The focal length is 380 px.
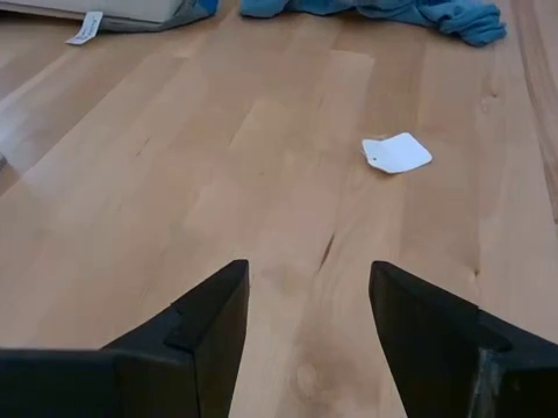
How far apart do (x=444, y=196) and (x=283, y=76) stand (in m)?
0.199

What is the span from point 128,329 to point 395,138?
0.239 m

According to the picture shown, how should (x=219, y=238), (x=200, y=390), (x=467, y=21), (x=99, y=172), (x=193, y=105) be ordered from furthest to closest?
(x=467, y=21)
(x=193, y=105)
(x=99, y=172)
(x=219, y=238)
(x=200, y=390)

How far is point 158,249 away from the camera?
241mm

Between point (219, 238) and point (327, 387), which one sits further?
point (219, 238)

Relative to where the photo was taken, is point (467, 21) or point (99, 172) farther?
point (467, 21)

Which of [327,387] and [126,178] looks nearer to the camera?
[327,387]

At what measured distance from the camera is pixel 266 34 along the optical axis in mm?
435

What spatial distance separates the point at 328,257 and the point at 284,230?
35mm

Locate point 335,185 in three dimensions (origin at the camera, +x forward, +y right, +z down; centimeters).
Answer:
(27.7, 4.1, -1.7)

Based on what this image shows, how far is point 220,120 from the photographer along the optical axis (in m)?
0.330

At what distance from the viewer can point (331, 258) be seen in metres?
0.237

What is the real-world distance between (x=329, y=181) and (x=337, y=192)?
0.039ft

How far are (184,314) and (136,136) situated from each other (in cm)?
27.8

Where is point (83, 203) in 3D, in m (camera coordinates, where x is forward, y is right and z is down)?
(0.266, -0.142, -0.004)

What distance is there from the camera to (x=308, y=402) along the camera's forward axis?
0.600 ft

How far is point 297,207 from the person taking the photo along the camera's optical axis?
0.866 feet

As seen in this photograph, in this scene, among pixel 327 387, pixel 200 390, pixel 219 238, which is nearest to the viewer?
pixel 200 390

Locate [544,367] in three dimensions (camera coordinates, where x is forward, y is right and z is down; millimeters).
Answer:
(47, 33, 20)

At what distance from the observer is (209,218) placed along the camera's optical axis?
258 millimetres

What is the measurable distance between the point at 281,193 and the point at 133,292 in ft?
0.393

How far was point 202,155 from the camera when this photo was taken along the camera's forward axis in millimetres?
300

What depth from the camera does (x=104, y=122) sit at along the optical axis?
0.328 meters
